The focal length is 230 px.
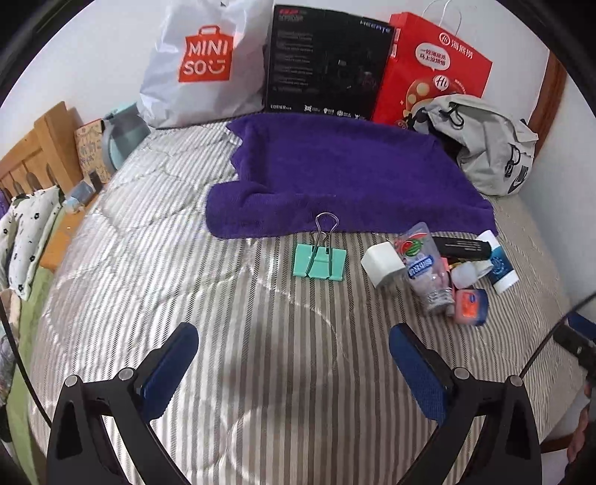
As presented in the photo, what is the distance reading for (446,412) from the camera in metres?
0.050

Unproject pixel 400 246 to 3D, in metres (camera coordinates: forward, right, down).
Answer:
(0.202, 0.102, -0.012)

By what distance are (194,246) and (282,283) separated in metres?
0.090

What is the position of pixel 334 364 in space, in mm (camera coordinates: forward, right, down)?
(151, 29, 76)

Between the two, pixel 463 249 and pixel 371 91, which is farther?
pixel 371 91

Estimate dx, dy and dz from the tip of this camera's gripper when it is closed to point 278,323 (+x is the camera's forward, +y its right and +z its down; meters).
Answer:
(0.035, -0.012, 0.013)

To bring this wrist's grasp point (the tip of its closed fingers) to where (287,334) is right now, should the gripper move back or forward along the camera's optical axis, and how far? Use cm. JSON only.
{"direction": "forward", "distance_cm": 3.0}

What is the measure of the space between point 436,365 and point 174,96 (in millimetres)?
458

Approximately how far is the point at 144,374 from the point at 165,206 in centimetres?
21.3

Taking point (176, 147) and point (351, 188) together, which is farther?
point (176, 147)

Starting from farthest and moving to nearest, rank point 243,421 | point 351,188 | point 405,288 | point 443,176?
1. point 443,176
2. point 351,188
3. point 405,288
4. point 243,421

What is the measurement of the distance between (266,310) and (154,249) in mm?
127

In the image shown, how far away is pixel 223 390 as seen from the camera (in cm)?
13.3

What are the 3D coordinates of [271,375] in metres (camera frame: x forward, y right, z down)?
(0.143, -0.016, 0.080)

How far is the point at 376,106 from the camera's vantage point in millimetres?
354

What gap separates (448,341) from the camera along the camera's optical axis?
162 mm

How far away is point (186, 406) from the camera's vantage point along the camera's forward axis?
122mm

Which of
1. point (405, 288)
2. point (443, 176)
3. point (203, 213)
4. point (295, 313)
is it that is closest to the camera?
point (295, 313)

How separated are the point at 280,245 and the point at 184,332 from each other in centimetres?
12.7

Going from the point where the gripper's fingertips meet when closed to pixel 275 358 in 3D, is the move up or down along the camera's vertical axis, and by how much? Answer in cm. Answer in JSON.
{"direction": "down", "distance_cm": 3.5}

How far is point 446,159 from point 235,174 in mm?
344

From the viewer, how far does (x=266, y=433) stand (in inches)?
4.67

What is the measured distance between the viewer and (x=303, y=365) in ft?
0.489

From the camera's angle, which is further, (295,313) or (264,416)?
(295,313)

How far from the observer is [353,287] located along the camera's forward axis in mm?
188

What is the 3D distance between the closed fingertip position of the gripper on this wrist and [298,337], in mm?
38

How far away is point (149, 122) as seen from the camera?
313mm
